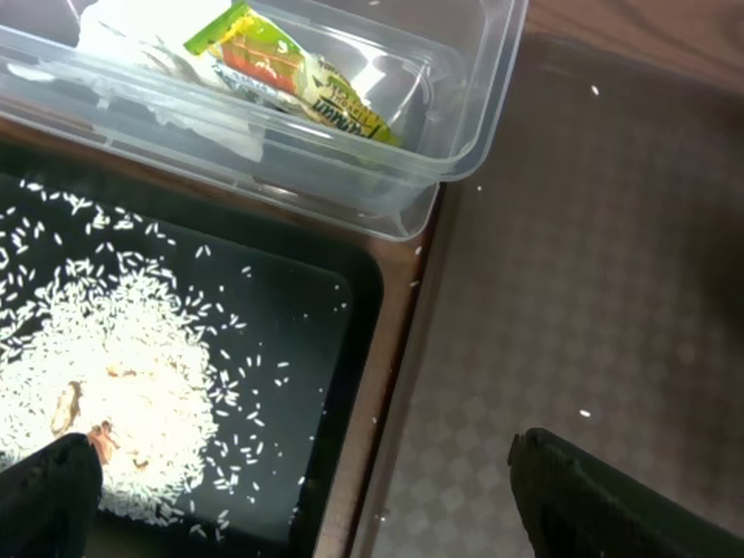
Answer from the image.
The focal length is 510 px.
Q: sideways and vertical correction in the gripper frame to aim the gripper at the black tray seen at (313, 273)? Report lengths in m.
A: right by 0.008; down by 0.061
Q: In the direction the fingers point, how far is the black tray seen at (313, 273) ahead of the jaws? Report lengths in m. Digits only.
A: 0.209
